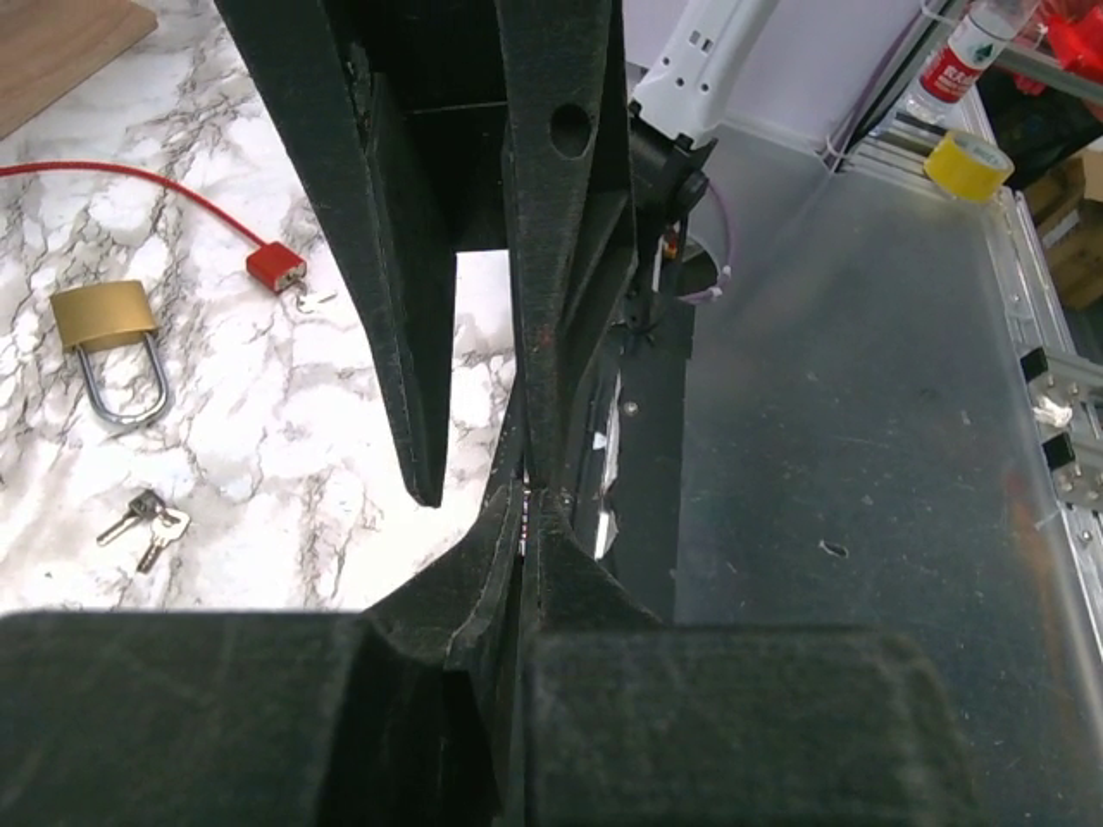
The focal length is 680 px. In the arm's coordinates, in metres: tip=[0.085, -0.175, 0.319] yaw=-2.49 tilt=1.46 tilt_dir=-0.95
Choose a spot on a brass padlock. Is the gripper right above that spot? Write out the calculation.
Brass padlock: pixel (100, 317)
Going straight down, the gripper lands at: (417, 727)
Error right in the picture ≈ -0.243 m
Error up in the picture ≈ 0.245 m
Picture right, in the arm's axes = (cos(yaw), sin(yaw)) = (cos(-2.49), sin(-2.49)) = (-0.795, -0.606)
Picture up, in the arm's axes = (-sin(yaw), cos(yaw)) = (0.606, -0.795)
Move = error right × picture right + error up × picture up = -0.243 × (-0.795, -0.606) + 0.245 × (0.606, -0.795) = (0.342, -0.048) m
Goal = tip + move = (0.085, -0.175) + (0.342, -0.048) = (0.427, -0.223) m
Distance to move = √(0.342² + (-0.048)²) = 0.345 m
Lined up (within 0.02 m)? 0.345 ≥ 0.02, so no
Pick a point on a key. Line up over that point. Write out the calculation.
Key: pixel (147, 503)
Going straight down, the gripper lands at: (417, 727)
Error right in the picture ≈ -0.182 m
Error up in the picture ≈ 0.121 m
Picture right, in the arm's axes = (cos(yaw), sin(yaw)) = (cos(-2.49), sin(-2.49)) = (-0.795, -0.606)
Picture up, in the arm's axes = (-sin(yaw), cos(yaw)) = (0.606, -0.795)
Move = error right × picture right + error up × picture up = -0.182 × (-0.795, -0.606) + 0.121 × (0.606, -0.795) = (0.218, 0.014) m
Goal = tip + move = (0.085, -0.175) + (0.218, 0.014) = (0.303, -0.161) m
Distance to move = √(0.218² + 0.014²) = 0.218 m
Lined up before the move (within 0.02 m)? 0.218 ≥ 0.02, so no
